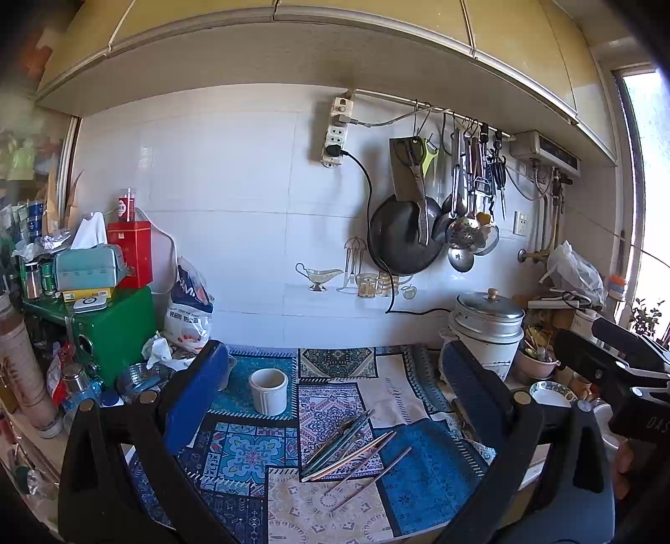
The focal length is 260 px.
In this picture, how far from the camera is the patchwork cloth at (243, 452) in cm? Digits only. 41.3
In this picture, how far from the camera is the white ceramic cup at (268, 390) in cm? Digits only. 51.7
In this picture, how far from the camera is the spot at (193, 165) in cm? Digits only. 61.2
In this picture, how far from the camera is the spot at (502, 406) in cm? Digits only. 6.4
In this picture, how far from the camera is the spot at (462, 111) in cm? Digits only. 60.8
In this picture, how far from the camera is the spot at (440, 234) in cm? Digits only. 67.5
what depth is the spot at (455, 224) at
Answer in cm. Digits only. 65.5
